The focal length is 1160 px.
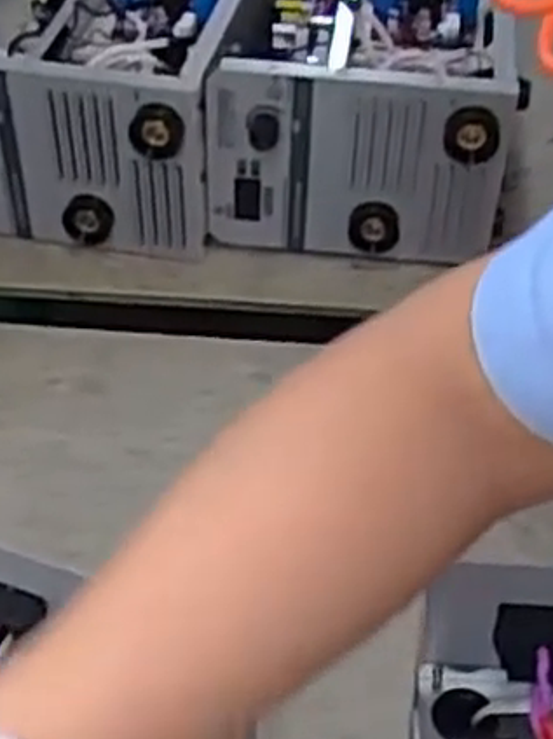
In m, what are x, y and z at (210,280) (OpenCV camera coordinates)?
(-0.052, -0.069, 0.902)

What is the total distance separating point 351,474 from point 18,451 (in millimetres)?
479

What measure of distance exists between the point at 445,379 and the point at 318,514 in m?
0.06

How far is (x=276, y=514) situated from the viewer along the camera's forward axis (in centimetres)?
32.6

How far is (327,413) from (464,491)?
47 mm

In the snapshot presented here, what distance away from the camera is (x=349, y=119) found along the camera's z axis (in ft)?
2.76

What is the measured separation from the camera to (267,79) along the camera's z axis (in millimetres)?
821

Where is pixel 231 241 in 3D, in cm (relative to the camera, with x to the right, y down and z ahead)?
(-3.6, -10.0, 92.2)

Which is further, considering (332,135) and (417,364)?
(332,135)

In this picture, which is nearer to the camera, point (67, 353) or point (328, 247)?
point (67, 353)

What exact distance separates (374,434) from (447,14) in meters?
0.70

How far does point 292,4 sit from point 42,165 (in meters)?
0.26

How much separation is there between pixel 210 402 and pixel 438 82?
27.9 centimetres

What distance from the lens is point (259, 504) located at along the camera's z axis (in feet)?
1.07

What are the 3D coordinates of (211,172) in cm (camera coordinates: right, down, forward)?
(-4.8, -14.6, 86.5)

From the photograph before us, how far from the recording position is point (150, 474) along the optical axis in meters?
0.76

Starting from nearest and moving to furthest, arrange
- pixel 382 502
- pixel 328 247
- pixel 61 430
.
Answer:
pixel 382 502 → pixel 61 430 → pixel 328 247

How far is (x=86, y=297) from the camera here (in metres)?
0.89

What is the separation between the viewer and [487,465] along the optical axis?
0.34 metres

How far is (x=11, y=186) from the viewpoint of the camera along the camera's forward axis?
89.8 cm

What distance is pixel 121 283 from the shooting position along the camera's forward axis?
2.939 feet

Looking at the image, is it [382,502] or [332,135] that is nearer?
[382,502]

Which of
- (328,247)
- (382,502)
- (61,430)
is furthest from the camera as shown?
(328,247)
